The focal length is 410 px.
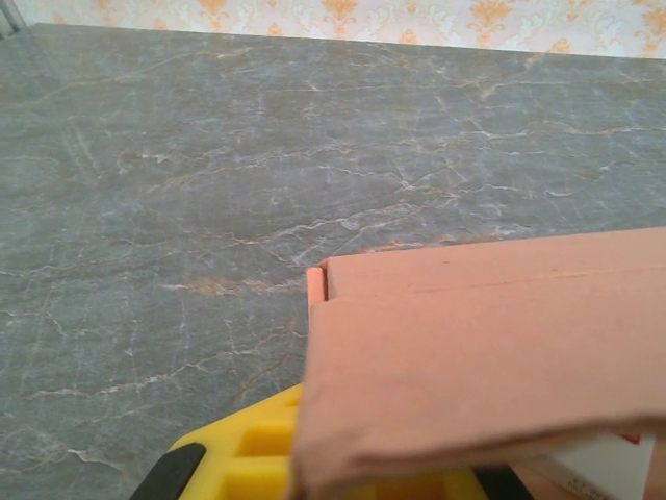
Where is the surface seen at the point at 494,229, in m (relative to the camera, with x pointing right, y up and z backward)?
(0.090, 0.011, -0.220)

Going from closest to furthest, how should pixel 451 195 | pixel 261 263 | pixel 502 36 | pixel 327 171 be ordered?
1. pixel 261 263
2. pixel 451 195
3. pixel 327 171
4. pixel 502 36

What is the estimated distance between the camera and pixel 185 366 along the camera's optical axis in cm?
17.5

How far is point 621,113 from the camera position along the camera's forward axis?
292 millimetres

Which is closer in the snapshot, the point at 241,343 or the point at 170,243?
the point at 241,343

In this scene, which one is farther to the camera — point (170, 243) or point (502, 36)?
point (502, 36)

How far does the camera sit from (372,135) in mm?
286

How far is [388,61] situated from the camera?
0.36m

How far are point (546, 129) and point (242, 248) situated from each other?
0.731 feet

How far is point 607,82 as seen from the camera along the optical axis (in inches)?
12.68

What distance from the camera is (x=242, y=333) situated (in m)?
0.18

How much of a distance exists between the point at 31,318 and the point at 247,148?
0.16 m

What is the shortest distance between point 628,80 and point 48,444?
437 millimetres

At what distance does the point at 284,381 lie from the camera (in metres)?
0.17

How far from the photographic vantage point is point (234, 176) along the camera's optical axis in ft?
0.86

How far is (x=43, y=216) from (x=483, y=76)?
1.113 ft

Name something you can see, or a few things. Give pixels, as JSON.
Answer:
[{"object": "white tag", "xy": [609, 470]}, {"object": "salmon paper box", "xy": [489, 355]}]

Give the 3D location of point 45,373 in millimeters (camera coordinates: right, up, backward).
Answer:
(-122, -53, -175)
